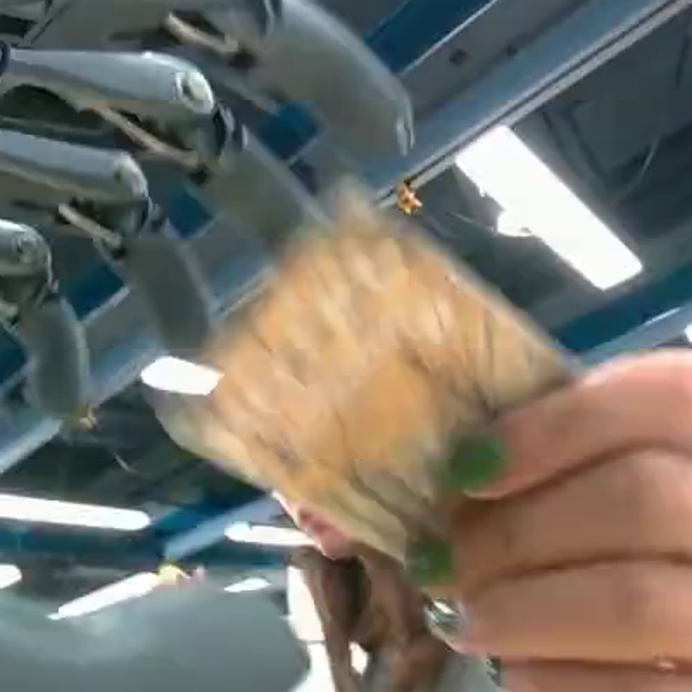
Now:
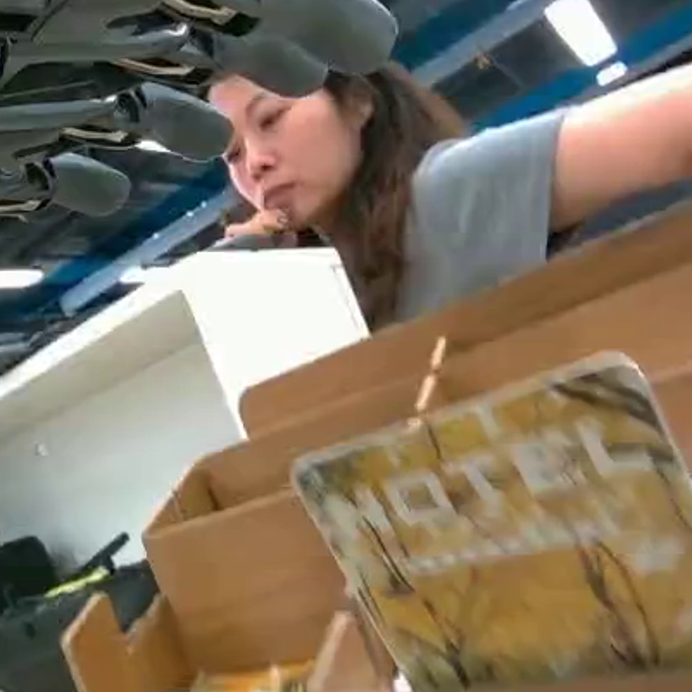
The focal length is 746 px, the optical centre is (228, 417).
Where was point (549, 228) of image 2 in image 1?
hidden
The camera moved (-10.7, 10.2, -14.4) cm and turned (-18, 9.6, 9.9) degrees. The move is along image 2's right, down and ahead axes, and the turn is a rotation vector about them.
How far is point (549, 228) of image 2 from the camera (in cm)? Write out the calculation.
Match in image 1: hidden, so can't triangulate
Depth ≈ 61.4 cm
